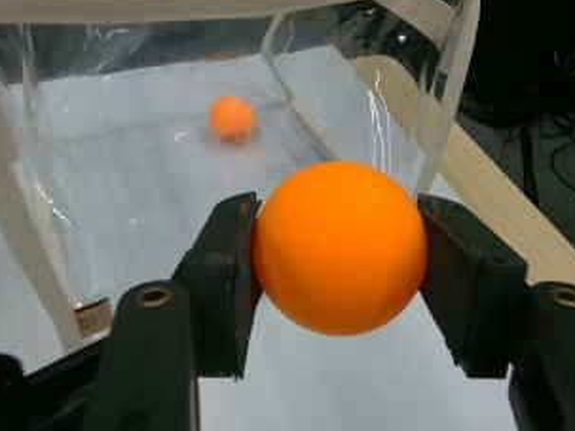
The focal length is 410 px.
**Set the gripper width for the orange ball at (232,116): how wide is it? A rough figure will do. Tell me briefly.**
From the image, the width of the orange ball at (232,116) is estimated at 0.04 m.

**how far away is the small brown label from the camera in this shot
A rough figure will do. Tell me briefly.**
The small brown label is at a depth of 0.22 m.

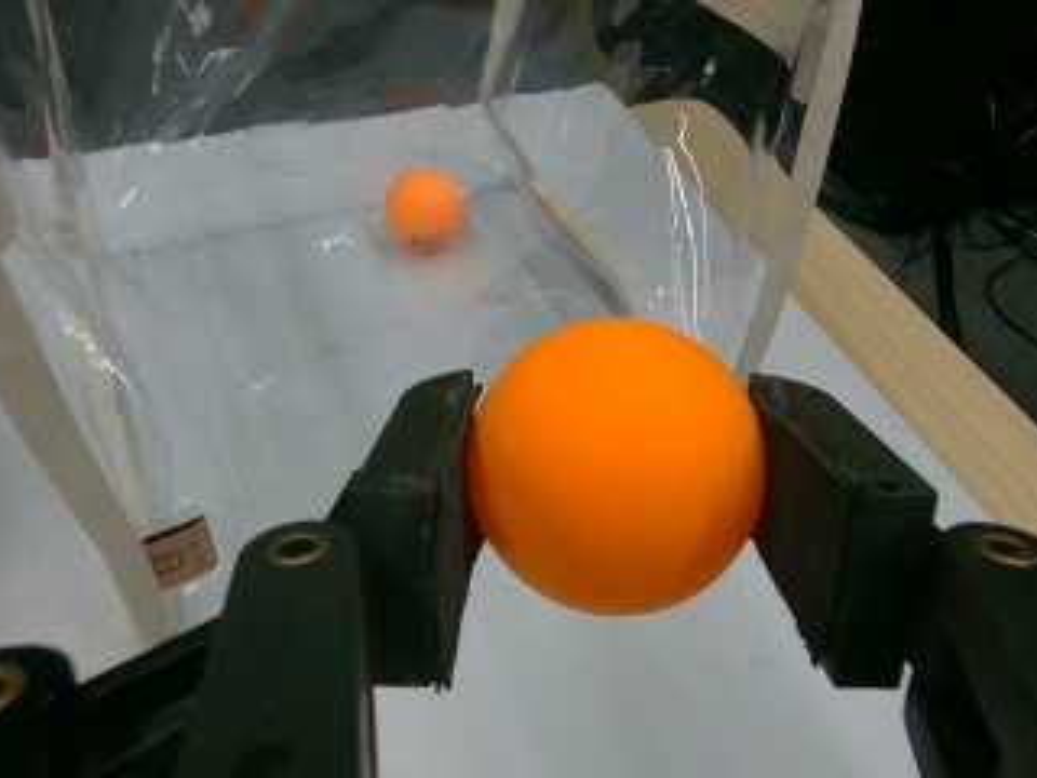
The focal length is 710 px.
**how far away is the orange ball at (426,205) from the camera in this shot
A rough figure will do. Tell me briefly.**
The orange ball at (426,205) is at a depth of 0.35 m.

